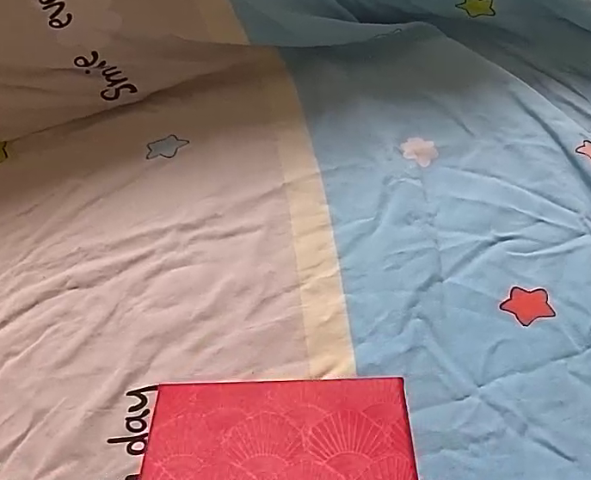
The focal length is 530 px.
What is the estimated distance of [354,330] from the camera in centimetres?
30.8

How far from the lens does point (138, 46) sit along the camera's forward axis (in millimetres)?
413

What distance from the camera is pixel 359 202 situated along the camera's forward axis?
1.200 feet

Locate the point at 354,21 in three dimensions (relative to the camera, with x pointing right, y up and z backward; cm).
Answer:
(5.2, 19.6, -43.8)

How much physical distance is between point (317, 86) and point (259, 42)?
62 mm

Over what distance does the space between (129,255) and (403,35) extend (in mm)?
306

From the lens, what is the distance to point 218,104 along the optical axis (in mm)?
449

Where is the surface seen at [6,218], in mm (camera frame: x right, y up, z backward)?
(-247, 29, -410)

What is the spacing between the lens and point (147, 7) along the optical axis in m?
0.393

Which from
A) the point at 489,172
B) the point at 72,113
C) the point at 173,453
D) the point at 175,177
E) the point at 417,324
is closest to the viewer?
the point at 173,453

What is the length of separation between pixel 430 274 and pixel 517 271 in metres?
0.059

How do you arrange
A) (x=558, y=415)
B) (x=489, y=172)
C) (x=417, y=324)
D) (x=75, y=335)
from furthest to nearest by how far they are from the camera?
(x=489, y=172) > (x=75, y=335) > (x=417, y=324) > (x=558, y=415)

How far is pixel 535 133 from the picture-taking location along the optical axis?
1.270ft

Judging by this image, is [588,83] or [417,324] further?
[588,83]

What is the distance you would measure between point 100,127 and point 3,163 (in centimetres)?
10.7

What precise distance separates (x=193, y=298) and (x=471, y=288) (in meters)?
0.177

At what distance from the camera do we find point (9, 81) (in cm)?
40.7

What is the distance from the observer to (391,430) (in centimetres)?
11.9

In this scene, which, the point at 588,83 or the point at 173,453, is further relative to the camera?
the point at 588,83

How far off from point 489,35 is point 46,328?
45.0cm

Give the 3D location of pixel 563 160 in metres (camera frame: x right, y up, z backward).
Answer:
(0.204, 0.070, -0.369)

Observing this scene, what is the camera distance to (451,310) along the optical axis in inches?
12.15

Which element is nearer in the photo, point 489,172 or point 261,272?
point 261,272
